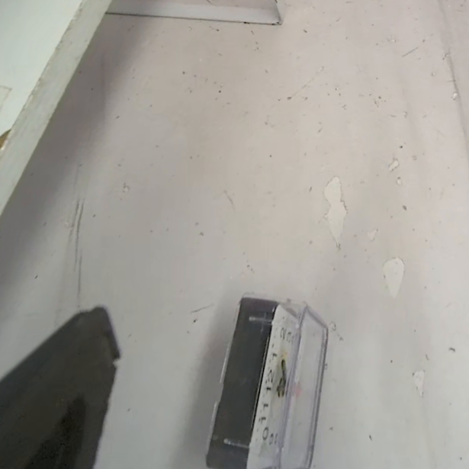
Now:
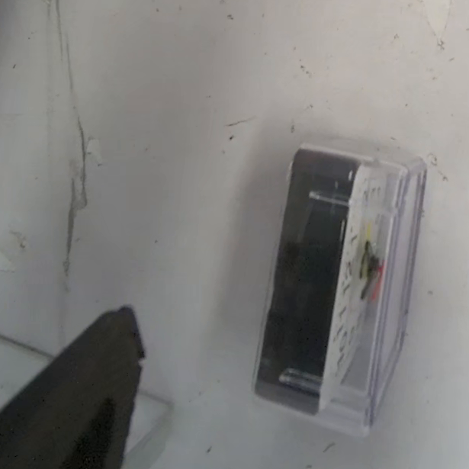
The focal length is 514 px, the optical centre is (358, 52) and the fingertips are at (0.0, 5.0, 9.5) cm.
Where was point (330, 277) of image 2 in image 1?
[257, 372]
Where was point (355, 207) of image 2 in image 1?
[276, 335]
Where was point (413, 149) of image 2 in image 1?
[321, 317]
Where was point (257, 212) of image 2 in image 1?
[206, 377]
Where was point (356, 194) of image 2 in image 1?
[277, 326]
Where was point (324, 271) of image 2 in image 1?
[254, 366]
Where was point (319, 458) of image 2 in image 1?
out of view
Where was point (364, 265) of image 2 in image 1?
[280, 377]
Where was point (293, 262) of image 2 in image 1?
[234, 364]
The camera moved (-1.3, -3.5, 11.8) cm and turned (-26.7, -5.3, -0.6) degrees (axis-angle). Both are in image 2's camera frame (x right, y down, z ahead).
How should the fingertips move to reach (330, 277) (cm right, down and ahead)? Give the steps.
In image 1: (257, 372)
Lens distortion: small
With the camera's turn undone = (257, 372) rotated by (26.7, 5.3, 0.6) degrees = (316, 96)
Disparity in y = 96 - 277 = -181 px
Pixels from centre = 96 - 52 = 44 px
Depth = (focal length * move down - pixels from centre * move ahead) / disparity = (514 * (-3.5) - 44 * 11.8) / (-181) = (-1799 - 519.2) / (-181) = -2318.2 / (-181) = 12.8 cm
Right of the camera ≈ -0.7 cm
Down from the camera ≈ 5.2 cm
From the fingertips = (right, down, depth) - fingertips = (-0.7, 5.2, 12.8) - (0.0, 5.0, 9.5) = (-0.7, 0.2, 3.3) cm
Between the fingers? no
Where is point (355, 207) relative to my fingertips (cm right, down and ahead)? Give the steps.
In image 1: (276, 335)
Lens distortion: small, but non-square pixels can throw off triangulation
Depth ≈ 12.3 cm
Right of the camera ≈ -0.1 cm
Down from the camera ≈ 3.5 cm
From the fingertips = (right, down, depth) - fingertips = (-0.1, 3.5, 12.3) - (0.0, 5.0, 9.5) = (-0.1, -1.5, 2.8) cm
Between the fingers? no
